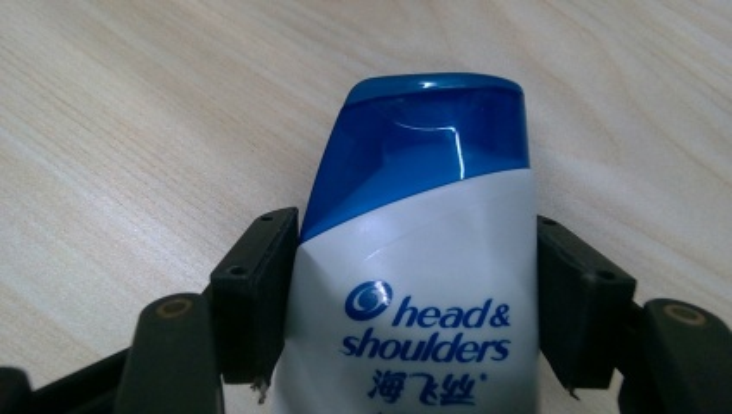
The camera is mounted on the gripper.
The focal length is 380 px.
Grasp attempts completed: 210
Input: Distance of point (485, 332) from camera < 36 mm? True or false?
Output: false
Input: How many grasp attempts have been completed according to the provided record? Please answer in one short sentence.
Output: A total of 210 grasp attempts have been completed.
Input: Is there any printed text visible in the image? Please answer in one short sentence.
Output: Yes, there is printed text visible in the image.
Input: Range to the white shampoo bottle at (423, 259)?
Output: approximately 65 mm
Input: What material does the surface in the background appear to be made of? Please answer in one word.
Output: Wood
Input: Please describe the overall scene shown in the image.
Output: A white bottle with a blue cap and blue lettering is positioned between the two black jaws of a gripper. Behind it is a pale surface with a visible wood grain.
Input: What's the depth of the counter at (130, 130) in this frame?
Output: approximately 112 mm
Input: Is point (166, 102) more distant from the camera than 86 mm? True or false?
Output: true
